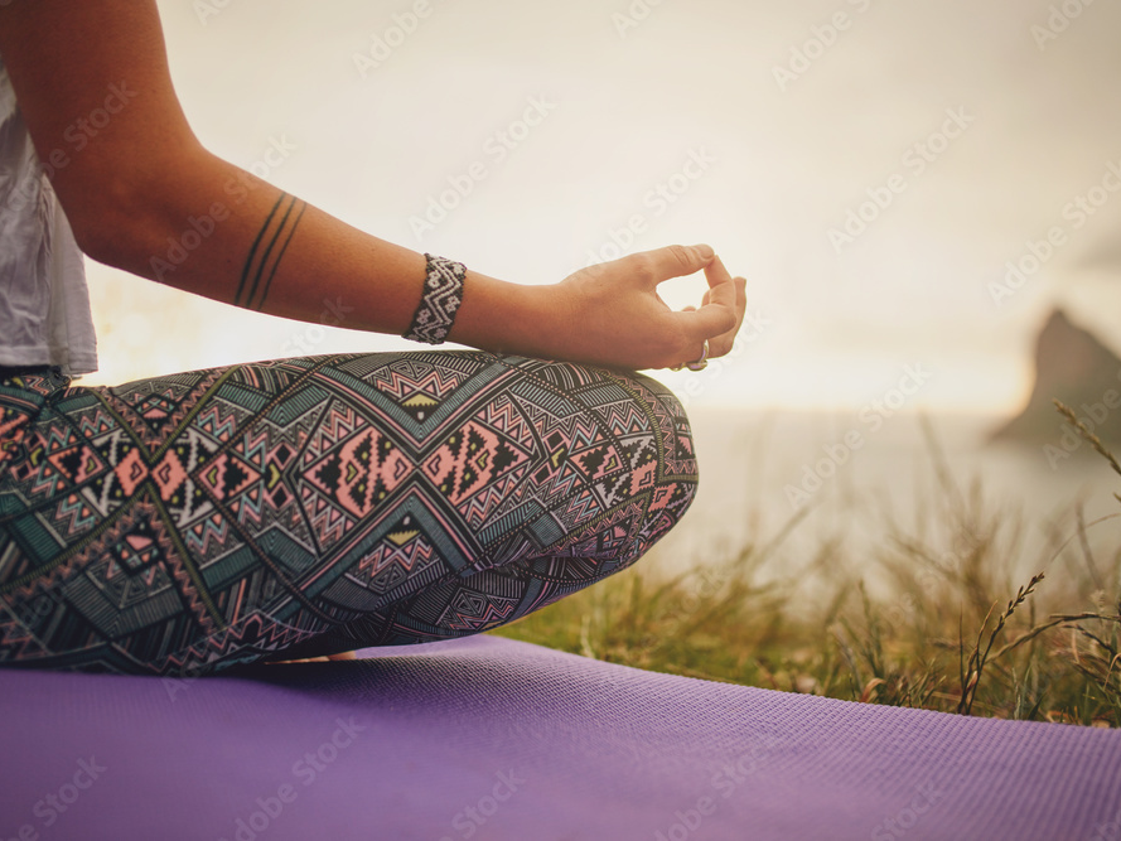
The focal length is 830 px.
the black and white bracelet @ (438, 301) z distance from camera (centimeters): 45.6
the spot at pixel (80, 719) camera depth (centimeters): 37.4
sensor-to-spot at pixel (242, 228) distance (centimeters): 41.7
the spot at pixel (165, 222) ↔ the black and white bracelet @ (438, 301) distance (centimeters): 13.9
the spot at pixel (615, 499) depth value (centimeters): 46.4
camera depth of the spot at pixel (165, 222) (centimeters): 40.9
